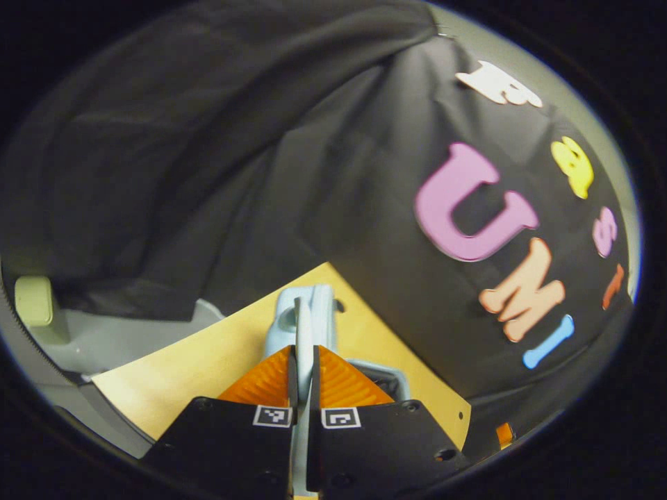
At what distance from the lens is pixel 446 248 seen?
578 mm

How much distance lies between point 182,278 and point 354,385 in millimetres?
944

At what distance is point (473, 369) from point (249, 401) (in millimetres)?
908

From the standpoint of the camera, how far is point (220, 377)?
0.272 metres

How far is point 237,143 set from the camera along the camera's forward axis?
52.5 centimetres

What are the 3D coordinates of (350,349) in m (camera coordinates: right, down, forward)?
(0.051, 0.301, 0.539)

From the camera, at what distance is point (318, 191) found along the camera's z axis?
2.287 feet

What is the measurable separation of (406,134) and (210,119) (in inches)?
20.78

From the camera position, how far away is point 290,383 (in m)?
0.086

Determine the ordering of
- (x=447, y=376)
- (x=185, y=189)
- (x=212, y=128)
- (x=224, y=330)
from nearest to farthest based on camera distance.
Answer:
1. (x=224, y=330)
2. (x=212, y=128)
3. (x=185, y=189)
4. (x=447, y=376)

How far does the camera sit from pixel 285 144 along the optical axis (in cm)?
63.6

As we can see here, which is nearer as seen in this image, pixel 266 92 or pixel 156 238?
pixel 266 92

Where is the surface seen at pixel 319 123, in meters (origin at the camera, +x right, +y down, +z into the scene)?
(-0.031, -0.454, 0.599)

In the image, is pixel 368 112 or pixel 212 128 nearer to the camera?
pixel 212 128

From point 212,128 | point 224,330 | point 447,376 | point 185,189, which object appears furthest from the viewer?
point 447,376

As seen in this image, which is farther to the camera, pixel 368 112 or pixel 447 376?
pixel 447 376

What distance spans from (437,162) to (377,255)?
0.367 meters

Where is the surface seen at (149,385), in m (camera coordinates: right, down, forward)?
(-0.256, 0.222, 0.173)

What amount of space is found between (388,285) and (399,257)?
11.4 cm

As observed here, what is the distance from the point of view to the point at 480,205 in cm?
50.4

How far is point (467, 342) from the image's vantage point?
1.981 feet

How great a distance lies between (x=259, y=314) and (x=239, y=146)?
527 millimetres

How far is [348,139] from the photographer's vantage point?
61.1 cm
